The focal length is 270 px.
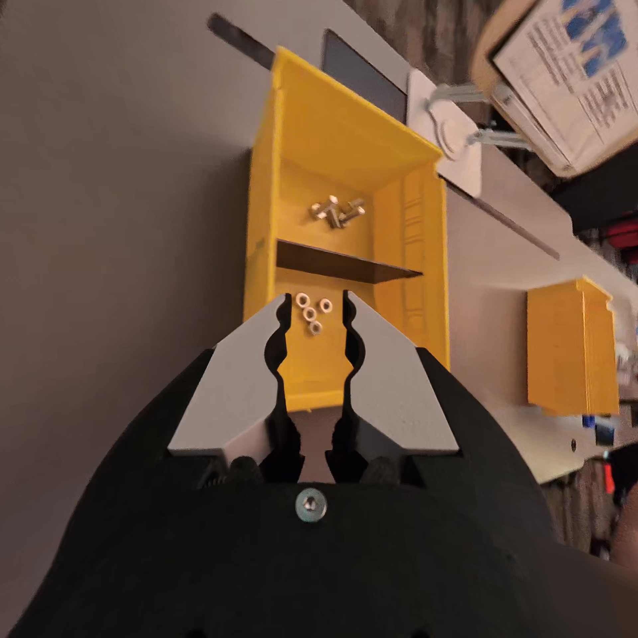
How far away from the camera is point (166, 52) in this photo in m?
0.258

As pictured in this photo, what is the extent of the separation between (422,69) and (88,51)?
2187 mm

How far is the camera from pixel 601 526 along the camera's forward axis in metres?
2.701

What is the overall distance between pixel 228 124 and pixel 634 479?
105.44 inches

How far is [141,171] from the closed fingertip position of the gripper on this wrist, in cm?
21.7

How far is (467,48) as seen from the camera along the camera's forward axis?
2.023 m

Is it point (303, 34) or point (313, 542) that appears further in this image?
point (303, 34)

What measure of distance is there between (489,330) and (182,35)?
0.632m

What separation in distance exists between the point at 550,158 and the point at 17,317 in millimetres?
657

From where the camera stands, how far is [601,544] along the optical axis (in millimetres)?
1016

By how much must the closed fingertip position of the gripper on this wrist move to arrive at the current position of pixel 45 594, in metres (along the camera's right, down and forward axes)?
(-0.044, 0.059, -0.109)

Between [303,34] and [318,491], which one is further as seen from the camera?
[303,34]

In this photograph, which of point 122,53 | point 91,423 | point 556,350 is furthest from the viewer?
point 556,350

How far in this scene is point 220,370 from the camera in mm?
86

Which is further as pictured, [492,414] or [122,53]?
[492,414]

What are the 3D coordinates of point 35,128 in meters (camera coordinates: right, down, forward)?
(-0.218, -0.147, 0.206)

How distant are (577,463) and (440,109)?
94.7 cm

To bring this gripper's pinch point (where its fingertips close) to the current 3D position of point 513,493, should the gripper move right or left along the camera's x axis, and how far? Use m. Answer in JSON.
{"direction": "right", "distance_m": 0.041}

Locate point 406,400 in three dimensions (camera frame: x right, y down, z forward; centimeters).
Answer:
(2.4, 2.3, 7.5)

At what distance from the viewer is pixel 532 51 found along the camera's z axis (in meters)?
0.298

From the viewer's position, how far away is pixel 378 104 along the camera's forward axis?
0.414m

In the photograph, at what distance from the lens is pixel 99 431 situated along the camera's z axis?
0.213 metres

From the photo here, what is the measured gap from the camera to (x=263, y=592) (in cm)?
4.0

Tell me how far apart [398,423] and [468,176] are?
2.049ft

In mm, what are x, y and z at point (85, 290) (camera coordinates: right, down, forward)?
(-187, -22, 214)

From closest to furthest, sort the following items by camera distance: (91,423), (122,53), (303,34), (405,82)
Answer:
(91,423), (122,53), (303,34), (405,82)

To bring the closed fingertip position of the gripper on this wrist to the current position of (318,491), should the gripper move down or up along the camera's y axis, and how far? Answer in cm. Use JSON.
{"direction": "down", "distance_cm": 4.8}
